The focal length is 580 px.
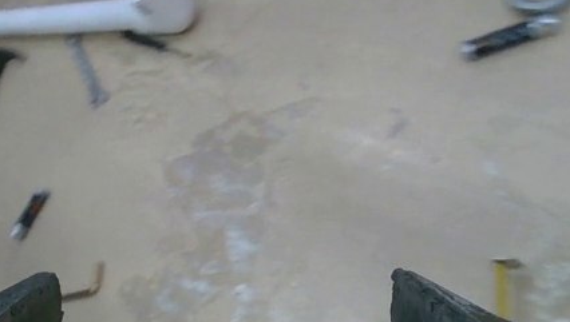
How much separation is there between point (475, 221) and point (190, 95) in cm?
21.3

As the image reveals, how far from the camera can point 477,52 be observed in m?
0.301

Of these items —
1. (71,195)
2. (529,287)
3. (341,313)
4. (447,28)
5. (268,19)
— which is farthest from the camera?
(71,195)

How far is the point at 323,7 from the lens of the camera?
0.375 metres

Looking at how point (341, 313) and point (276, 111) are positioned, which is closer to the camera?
point (341, 313)

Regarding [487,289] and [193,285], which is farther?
[193,285]

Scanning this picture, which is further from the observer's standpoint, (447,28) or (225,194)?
(225,194)

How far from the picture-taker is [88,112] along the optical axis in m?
0.454

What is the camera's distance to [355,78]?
1.112 feet

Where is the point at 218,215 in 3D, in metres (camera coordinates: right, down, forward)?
(-0.040, 0.033, 0.344)

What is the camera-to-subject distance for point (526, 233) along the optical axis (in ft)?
0.845

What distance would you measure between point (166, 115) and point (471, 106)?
0.207 meters

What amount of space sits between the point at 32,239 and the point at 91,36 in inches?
7.36

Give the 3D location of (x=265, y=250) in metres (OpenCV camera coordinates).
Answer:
(-0.011, 0.049, 0.318)

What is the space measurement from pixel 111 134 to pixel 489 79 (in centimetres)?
26.5

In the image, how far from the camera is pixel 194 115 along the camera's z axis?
0.392 meters

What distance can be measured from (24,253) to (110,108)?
0.420 ft

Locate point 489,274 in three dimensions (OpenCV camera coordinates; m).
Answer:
(0.087, 0.049, 0.257)

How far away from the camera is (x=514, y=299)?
248mm

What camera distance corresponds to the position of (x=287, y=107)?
354 millimetres

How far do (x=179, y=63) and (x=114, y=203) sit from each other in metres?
0.113

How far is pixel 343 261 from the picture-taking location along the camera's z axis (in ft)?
0.960

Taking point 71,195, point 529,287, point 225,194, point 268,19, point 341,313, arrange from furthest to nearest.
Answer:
1. point 71,195
2. point 268,19
3. point 225,194
4. point 341,313
5. point 529,287
